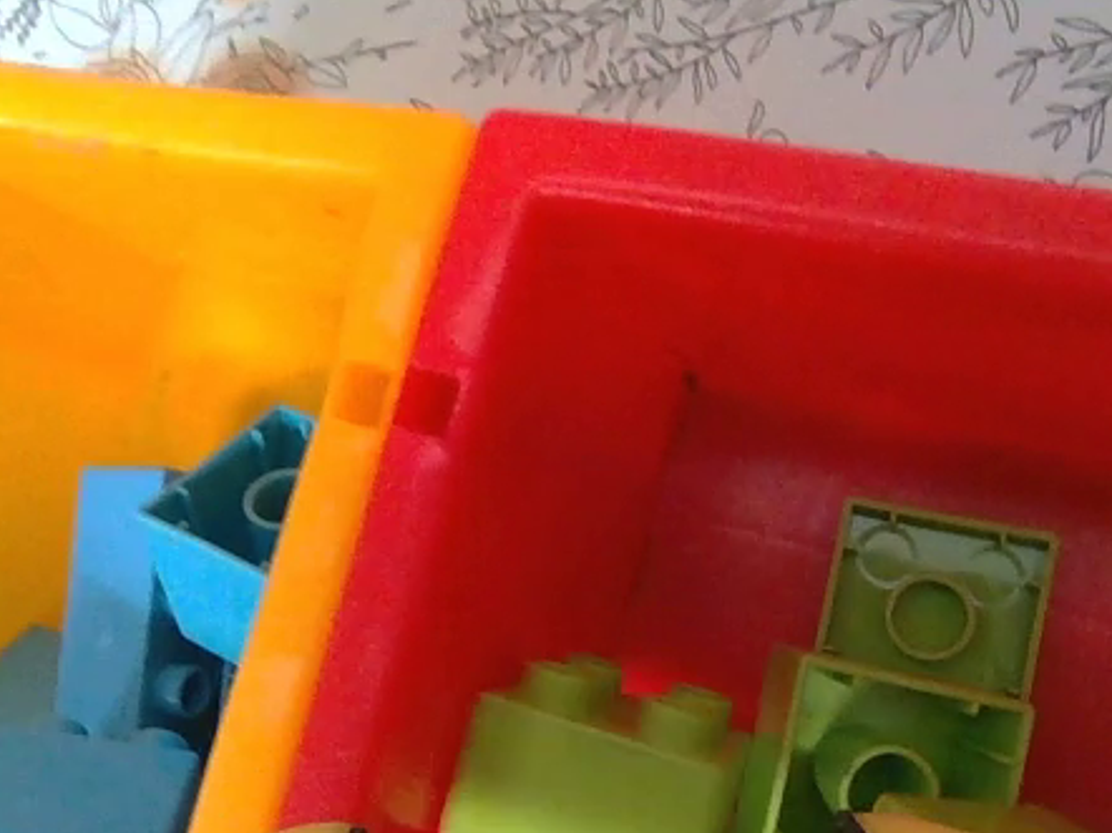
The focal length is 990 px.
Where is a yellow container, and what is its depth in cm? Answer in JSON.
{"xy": [46, 275], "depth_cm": 17.8}
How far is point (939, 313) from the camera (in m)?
0.109
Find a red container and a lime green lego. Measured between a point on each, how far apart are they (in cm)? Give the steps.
Red container: at (695, 341), depth ≈ 14.9 cm
Lime green lego: at (594, 791), depth ≈ 13.1 cm
Difference in the image plane ≈ 6.4 cm
Depth difference = 14.9 - 13.1 = 1.8 cm
Total distance = sqrt(difference in the image plane^2 + depth difference^2) = sqrt(6.4^2 + 1.8^2) = 6.6 cm
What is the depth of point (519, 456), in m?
0.121
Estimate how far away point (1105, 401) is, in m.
0.122
